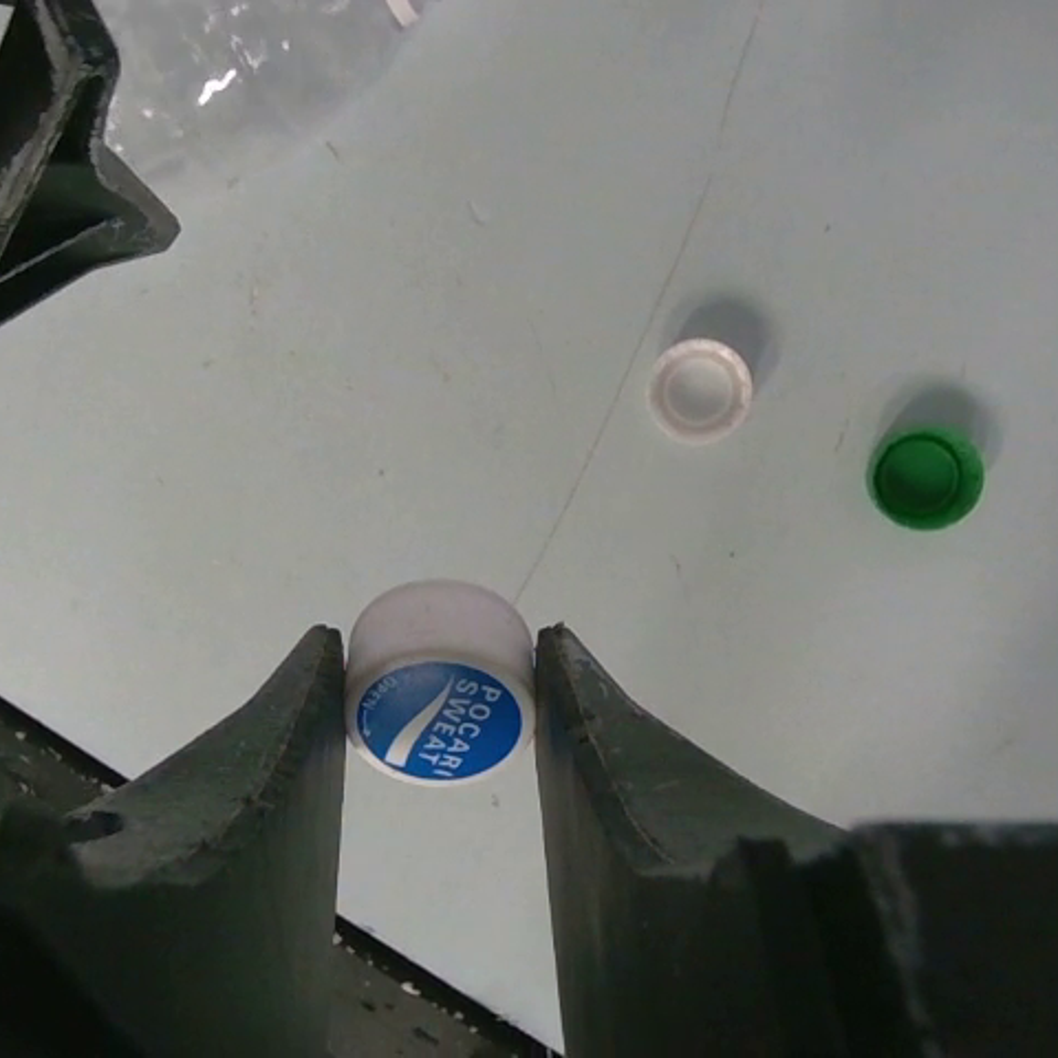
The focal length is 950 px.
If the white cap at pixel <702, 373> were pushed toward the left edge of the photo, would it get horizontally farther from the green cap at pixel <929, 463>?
Yes
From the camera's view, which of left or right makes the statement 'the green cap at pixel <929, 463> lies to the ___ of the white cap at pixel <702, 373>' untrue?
Left
